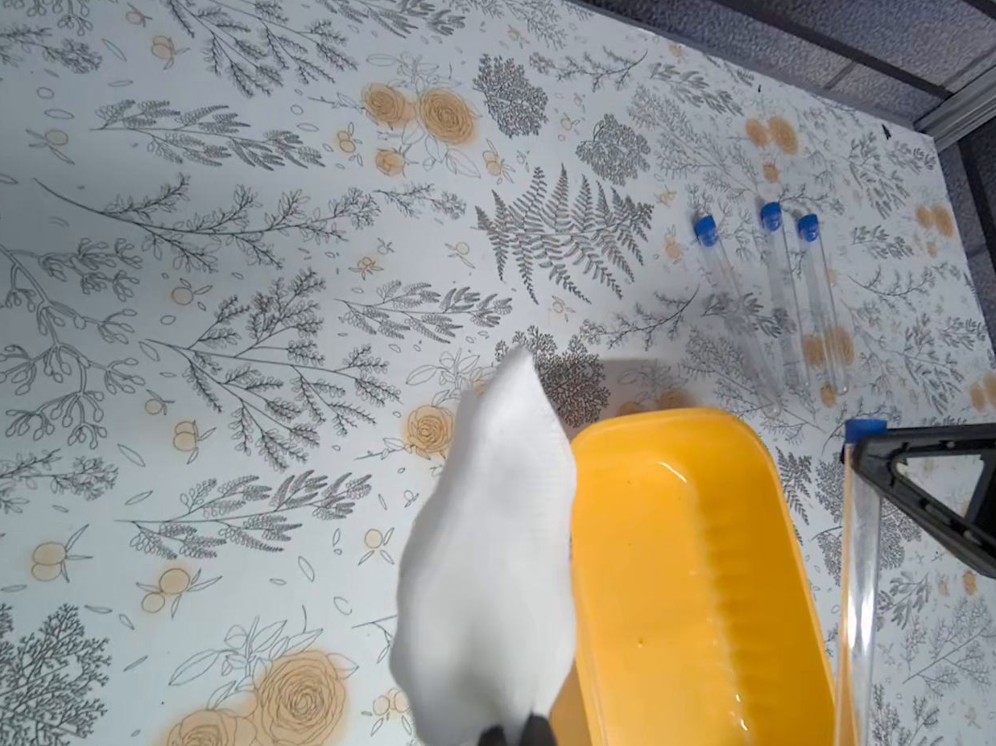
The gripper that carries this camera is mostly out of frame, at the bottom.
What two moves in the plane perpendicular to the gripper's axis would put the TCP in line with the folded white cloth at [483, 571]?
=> 0.4 cm left, 2.4 cm up
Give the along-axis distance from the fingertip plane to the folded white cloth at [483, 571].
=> 1.3 cm
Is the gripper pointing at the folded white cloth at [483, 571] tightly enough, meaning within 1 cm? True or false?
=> false
